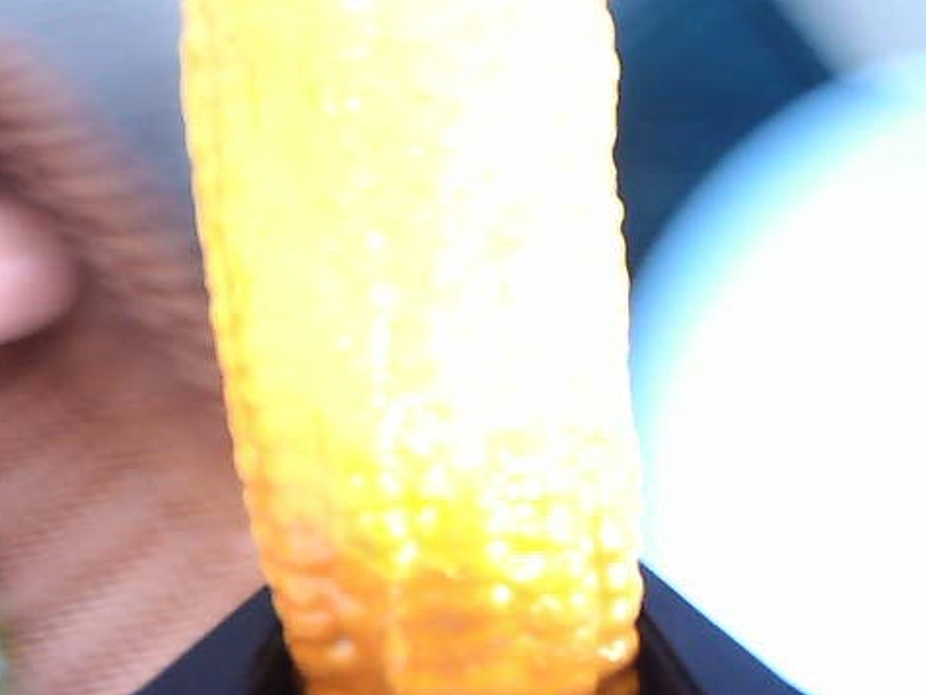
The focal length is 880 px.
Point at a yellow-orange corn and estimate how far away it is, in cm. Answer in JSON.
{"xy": [399, 63], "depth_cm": 8.0}
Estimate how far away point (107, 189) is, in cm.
24.2
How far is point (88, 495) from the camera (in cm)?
26.6
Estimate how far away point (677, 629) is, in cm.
9.6
